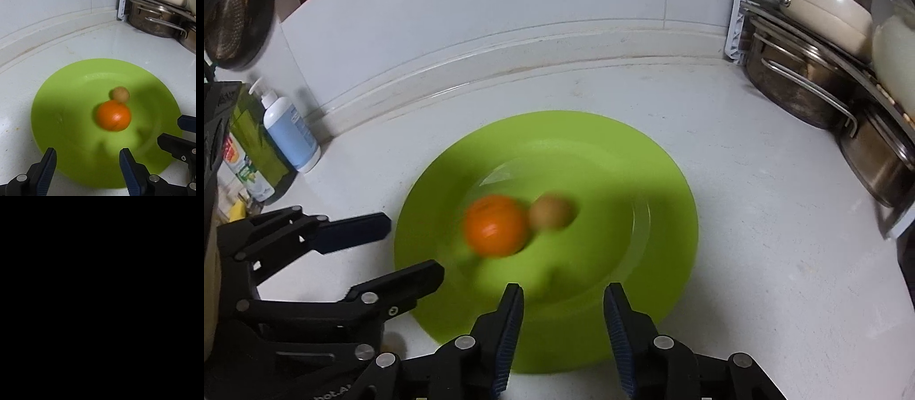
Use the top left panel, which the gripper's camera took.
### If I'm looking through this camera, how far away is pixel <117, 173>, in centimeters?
It's 14cm away.

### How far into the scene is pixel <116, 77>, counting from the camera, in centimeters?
The camera is 25cm from pixel <116, 77>.

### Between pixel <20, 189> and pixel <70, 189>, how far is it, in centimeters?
I'd say 10cm.

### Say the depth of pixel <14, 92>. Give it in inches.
The camera is 9in from pixel <14, 92>.

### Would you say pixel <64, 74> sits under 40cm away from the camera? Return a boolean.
True

